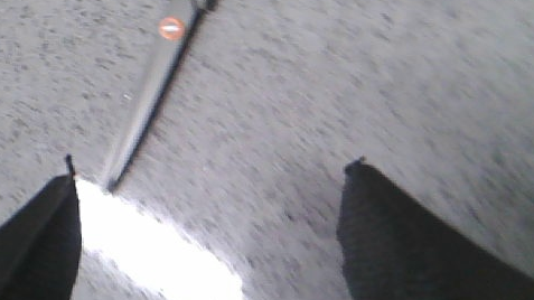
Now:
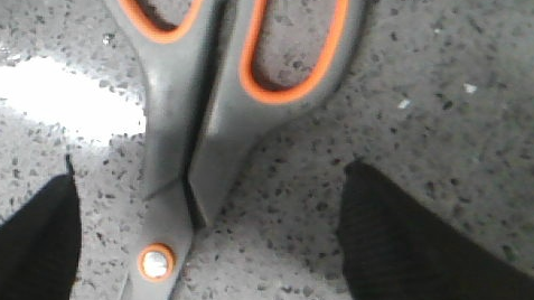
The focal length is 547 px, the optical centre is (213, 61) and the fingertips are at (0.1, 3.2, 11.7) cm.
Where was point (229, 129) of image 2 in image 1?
out of view
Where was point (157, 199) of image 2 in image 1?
out of view
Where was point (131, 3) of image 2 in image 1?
out of view
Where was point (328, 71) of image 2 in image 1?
out of view
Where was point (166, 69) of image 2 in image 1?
out of view
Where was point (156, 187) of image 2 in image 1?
out of view
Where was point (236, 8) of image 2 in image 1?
out of view
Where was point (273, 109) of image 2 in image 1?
out of view
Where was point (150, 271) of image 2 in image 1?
[167, 33]
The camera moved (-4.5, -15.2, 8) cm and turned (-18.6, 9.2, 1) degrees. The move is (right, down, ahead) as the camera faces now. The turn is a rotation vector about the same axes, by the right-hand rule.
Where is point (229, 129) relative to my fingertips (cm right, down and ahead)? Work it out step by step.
In image 1: out of view, so can't triangulate
Depth by eye: about 14.7 cm
Right of the camera = (x - centre x) * depth / focal length = (229 - 213) * 14.7 / 547 = 0.4 cm
Down from the camera = (y - centre y) * depth / focal length = (129 - 61) * 14.7 / 547 = 1.8 cm
From the fingertips = (right, down, depth) - fingertips = (0.4, 1.8, 14.7) - (0.1, 3.2, 11.7) = (0.3, -1.4, 3.0) cm
Between the fingers? no
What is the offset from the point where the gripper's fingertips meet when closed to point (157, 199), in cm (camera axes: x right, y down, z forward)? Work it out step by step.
In image 1: out of view, so can't triangulate
Depth by eye: about 15.3 cm
Right of the camera = (x - centre x) * depth / focal length = (157 - 213) * 15.3 / 547 = -1.6 cm
Down from the camera = (y - centre y) * depth / focal length = (199 - 61) * 15.3 / 547 = 3.9 cm
From the fingertips = (right, down, depth) - fingertips = (-1.6, 3.9, 15.3) - (0.1, 3.2, 11.7) = (-1.7, 0.7, 3.6) cm
Between the fingers? no
